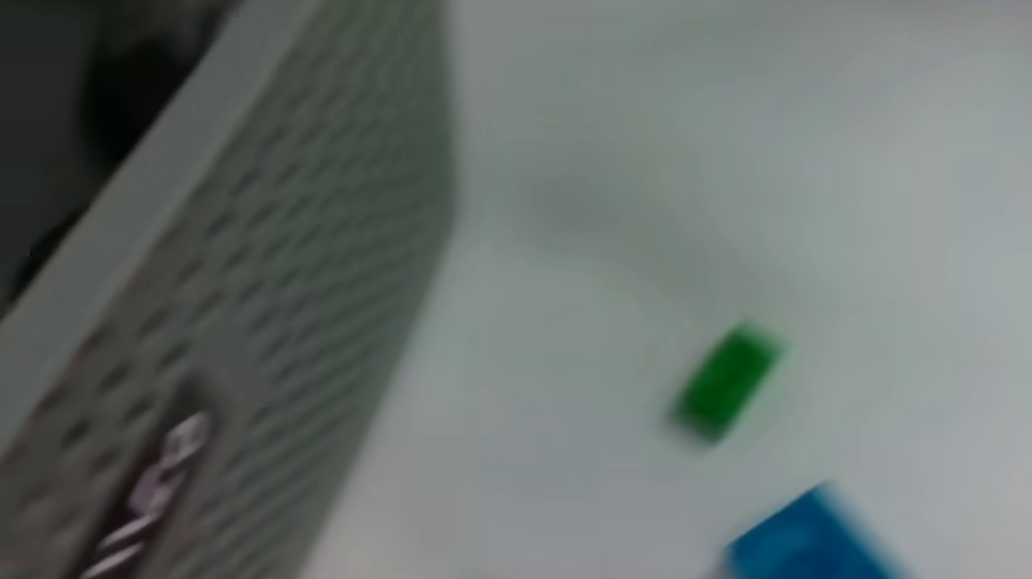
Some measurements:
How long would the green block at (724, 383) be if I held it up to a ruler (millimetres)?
33
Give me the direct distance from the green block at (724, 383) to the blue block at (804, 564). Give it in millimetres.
54
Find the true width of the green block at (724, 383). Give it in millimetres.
15
